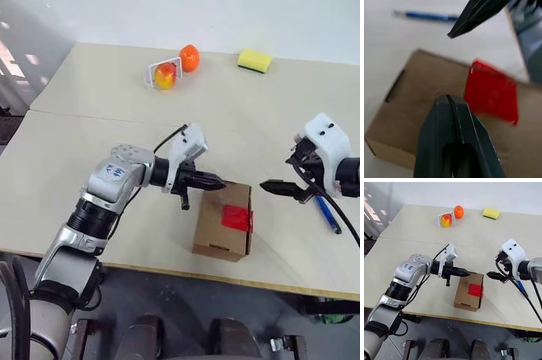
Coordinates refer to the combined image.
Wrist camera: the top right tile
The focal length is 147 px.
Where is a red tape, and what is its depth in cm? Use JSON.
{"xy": [491, 92], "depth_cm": 10.6}
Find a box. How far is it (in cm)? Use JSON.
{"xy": [427, 83], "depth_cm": 11.2}
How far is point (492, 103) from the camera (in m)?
0.10
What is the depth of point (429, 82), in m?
0.11
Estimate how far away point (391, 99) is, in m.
0.10
